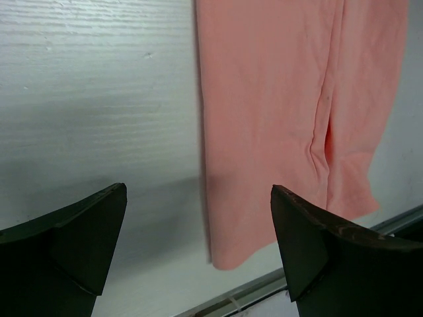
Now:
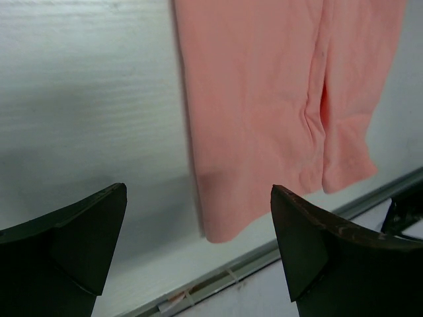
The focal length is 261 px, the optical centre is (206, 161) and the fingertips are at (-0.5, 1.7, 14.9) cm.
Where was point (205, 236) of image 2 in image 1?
[212, 262]
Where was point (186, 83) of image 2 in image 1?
[204, 118]
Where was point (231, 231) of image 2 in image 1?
[236, 259]
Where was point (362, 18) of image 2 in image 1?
[364, 67]
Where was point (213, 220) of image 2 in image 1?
[220, 247]
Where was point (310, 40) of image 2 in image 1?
[317, 85]
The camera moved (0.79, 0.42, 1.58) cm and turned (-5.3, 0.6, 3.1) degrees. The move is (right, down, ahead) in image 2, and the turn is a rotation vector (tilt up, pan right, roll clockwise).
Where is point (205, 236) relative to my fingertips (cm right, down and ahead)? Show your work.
Same point in image 1: (212, 262)
Lens distortion: small
With the camera's turn undone = (212, 262) rotated by (5.3, -0.6, -3.1) degrees = (214, 235)
Parallax in x = 214 − 205 = 9 px, too small to triangulate
Estimated depth ≈ 23.6 cm
Right of the camera = (x − centre x) × depth / focal length = (205 − 206) × 23.6 / 261 = -0.1 cm
Down from the camera = (y − centre y) × depth / focal length = (236 − 161) × 23.6 / 261 = 6.8 cm
From the fingertips = (right, down, depth) − fingertips = (-0.1, 6.8, 23.6) − (-0.5, 1.7, 14.9) = (0.4, 5.1, 8.7) cm
Would the fingertips close on that exact spot? no
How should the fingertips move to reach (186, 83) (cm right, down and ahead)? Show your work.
Same point in image 1: (204, 118)
Lens distortion: small
With the camera's turn undone = (204, 118) rotated by (5.3, -0.6, -3.1) degrees = (198, 93)
Parallax in x = 198 − 186 = 12 px
Pixels from centre = 198 − 206 = -8 px
Depth = (focal length × move right − pixels from centre × move ahead) / parallax = (261 × 0.79 − (-8) × 1.58) / 12 = (206.19 − (-12.64)) / 12 = 218.83 / 12 = 18.2 cm
Right of the camera = (x − centre x) × depth / focal length = (186 − 206) × 18.2 / 261 = -1.4 cm
Down from the camera = (y − centre y) × depth / focal length = (83 − 161) × 18.2 / 261 = -5.4 cm
From the fingertips = (right, down, depth) − fingertips = (-1.4, -5.4, 18.2) − (-0.5, 1.7, 14.9) = (-0.9, -7.1, 3.3) cm
Would the fingertips close on that exact spot? no
